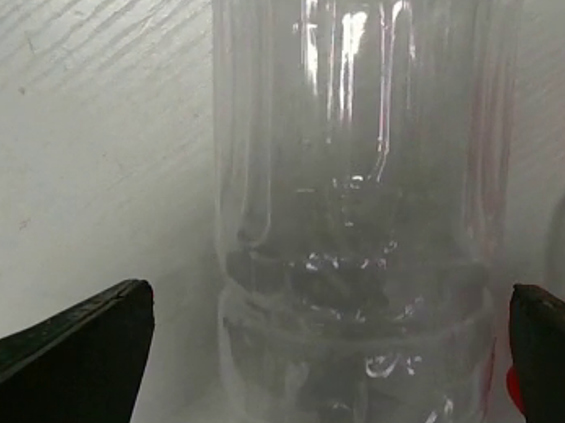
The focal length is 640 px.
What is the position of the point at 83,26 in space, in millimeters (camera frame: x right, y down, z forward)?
(-49, -46, 167)

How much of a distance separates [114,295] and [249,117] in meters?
0.060

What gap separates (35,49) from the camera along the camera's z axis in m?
0.169

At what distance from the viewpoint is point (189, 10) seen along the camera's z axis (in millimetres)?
165

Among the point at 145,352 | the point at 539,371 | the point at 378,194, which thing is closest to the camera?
the point at 539,371

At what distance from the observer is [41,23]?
0.167 metres

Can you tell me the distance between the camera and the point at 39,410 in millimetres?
103

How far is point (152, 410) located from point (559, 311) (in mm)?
130

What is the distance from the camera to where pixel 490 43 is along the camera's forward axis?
164 mm

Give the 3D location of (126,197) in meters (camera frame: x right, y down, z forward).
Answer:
(-0.042, -0.004, 0.179)

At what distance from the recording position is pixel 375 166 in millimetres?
173

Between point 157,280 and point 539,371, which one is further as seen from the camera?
point 157,280

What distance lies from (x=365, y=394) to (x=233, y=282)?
51 millimetres

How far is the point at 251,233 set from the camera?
180 mm

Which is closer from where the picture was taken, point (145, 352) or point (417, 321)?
point (145, 352)

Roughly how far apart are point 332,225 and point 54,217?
0.076m

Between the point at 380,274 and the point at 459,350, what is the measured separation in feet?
0.114

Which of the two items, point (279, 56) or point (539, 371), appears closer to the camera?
point (539, 371)

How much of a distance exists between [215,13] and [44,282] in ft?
0.290

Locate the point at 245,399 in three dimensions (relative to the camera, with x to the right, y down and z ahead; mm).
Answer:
(-11, 57, 194)

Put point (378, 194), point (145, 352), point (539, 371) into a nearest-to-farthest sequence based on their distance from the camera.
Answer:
1. point (539, 371)
2. point (145, 352)
3. point (378, 194)

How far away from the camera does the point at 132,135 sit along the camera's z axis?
0.174 m

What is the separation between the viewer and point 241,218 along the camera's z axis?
179 mm
